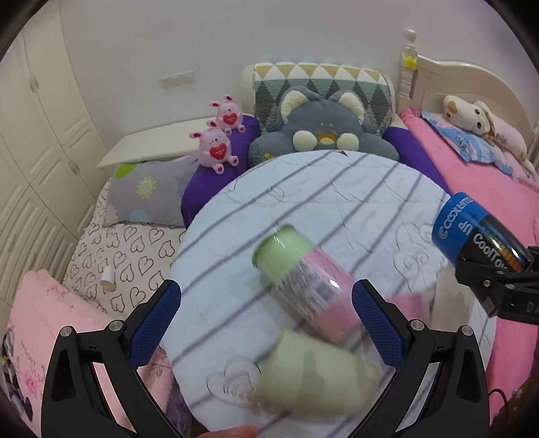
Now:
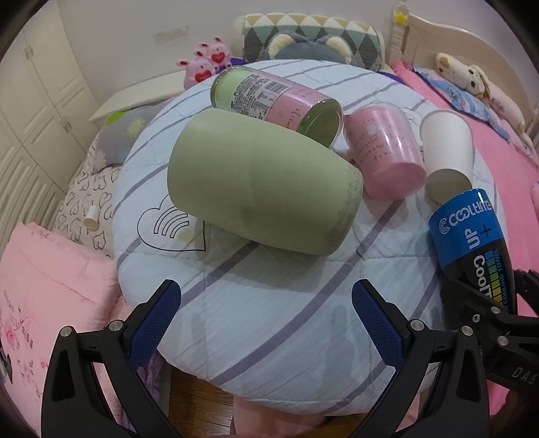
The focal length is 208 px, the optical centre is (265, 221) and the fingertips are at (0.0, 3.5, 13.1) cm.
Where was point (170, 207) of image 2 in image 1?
[234, 375]
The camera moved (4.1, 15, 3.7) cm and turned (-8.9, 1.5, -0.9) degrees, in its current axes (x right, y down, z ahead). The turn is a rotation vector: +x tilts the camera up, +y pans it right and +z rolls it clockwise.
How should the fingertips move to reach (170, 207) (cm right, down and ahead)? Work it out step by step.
In image 1: (234, 375)
Lens distortion: too large to triangulate
Estimated depth ≈ 16.7 cm
Right of the camera ≈ -8.2 cm
Down from the camera ≈ -1.2 cm
From the fingertips = (right, down, depth) - fingertips = (-8.2, -1.2, 16.7) - (0.0, 3.5, 13.1) = (-8.2, -4.7, 3.6) cm
Between the fingers? no
